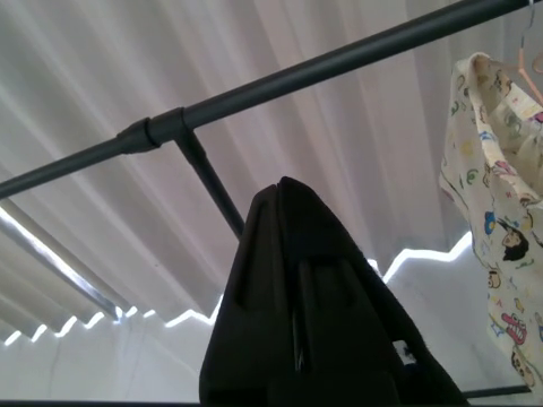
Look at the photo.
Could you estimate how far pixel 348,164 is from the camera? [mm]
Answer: Roughly 1105 mm.
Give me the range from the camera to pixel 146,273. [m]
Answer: Around 1.48 m.
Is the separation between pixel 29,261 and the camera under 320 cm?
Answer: yes
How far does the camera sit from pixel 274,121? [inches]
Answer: Approximately 40 in.
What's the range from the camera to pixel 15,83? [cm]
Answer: Close to 94 cm.
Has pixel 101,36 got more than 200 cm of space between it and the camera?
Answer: no
